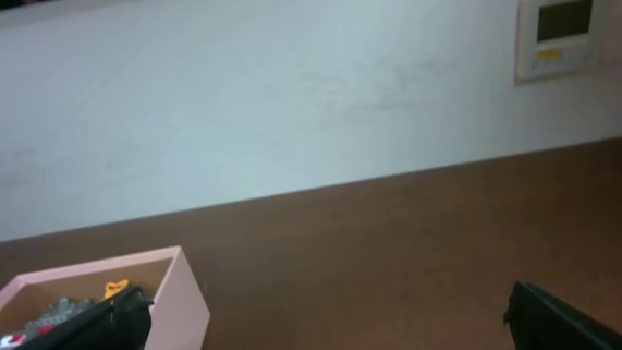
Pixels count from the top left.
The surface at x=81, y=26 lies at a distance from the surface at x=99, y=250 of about 14 in.
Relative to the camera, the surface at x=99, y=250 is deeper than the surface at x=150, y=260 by 9 in.
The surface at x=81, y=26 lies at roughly 22 in from the camera.
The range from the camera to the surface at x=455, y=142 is 25 in.
